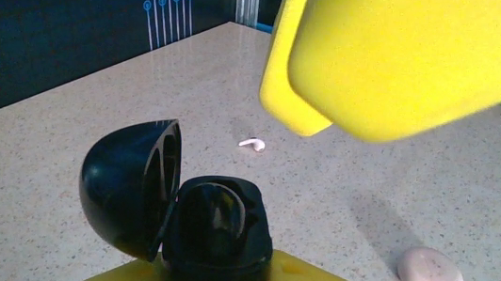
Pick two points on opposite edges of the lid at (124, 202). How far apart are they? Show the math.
True span ≈ 2.5 cm
Edges: (115, 246), (142, 123)
Apparent span = √((142 − 115)² + (246 − 123)²) = 126 px
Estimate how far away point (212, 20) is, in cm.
81.4
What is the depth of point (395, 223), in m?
0.37
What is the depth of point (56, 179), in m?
0.41
